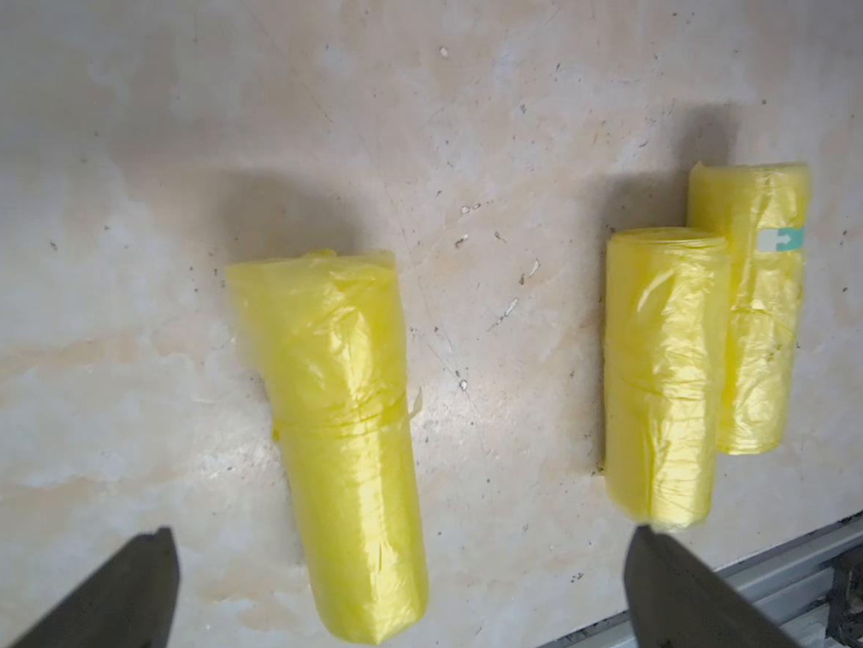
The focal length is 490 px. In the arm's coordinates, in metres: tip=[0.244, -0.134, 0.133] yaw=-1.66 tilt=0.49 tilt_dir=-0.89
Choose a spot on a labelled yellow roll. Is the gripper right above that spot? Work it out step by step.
Labelled yellow roll: pixel (667, 268)
Going straight down, the gripper lands at: (306, 397)
Gap right in the image ≈ 0.162 m
Gap up in the image ≈ 0.033 m
Image right, in the arm's axes = (cos(yaw), sin(yaw)) = (cos(-1.66), sin(-1.66)) = (-0.089, -0.996)
Image up, in the arm's axes = (-sin(yaw), cos(yaw)) = (0.996, -0.089)
Move = gap right × image right + gap up × image up = 0.162 × (-0.089, -0.996) + 0.033 × (0.996, -0.089) = (0.018, -0.164) m
New position = tip + move = (0.244, -0.134) + (0.018, -0.164) = (0.262, -0.298) m
Distance to move = √(0.018² + (-0.164)²) = 0.165 m
Lined up (within 0.02 m)? 0.165 ≥ 0.02, so no
